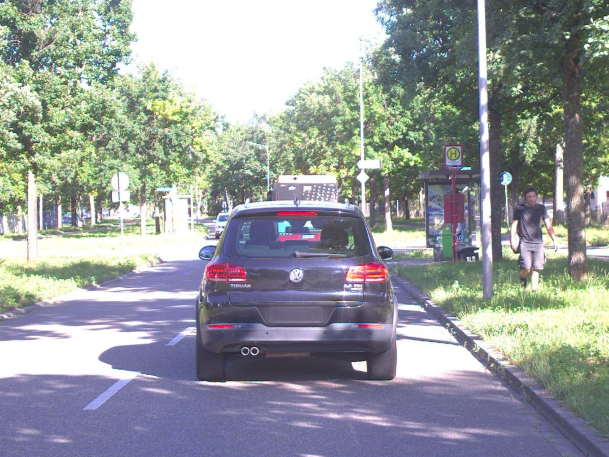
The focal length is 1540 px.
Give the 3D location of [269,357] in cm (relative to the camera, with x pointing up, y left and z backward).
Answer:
(-111, 31, -1331)

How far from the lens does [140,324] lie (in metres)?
21.9

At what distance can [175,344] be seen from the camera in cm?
1827

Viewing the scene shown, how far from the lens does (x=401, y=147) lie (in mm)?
77792

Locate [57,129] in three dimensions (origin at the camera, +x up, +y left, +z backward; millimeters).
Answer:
(2769, 6947, -43556)

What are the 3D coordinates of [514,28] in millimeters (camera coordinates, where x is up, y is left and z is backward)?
(3358, -3563, -25977)

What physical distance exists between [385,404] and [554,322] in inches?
226

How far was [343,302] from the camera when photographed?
518 inches

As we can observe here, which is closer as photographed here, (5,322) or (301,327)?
(301,327)

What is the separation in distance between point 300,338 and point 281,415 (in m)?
1.28

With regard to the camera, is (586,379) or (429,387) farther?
(429,387)

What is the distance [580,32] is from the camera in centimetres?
2490

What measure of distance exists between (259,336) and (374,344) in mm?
988

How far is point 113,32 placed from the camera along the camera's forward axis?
4550 centimetres

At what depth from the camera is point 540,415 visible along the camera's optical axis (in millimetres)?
11843

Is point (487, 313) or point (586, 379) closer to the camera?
point (586, 379)

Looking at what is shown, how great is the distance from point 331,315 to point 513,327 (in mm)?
5427

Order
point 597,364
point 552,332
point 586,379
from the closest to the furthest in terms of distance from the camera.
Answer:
point 586,379 → point 597,364 → point 552,332

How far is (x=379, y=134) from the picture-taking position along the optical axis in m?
77.5

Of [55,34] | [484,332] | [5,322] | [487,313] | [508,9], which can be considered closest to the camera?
[484,332]

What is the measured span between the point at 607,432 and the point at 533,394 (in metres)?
2.88

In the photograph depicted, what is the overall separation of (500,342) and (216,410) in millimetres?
5720

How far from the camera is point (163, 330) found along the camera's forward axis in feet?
68.3
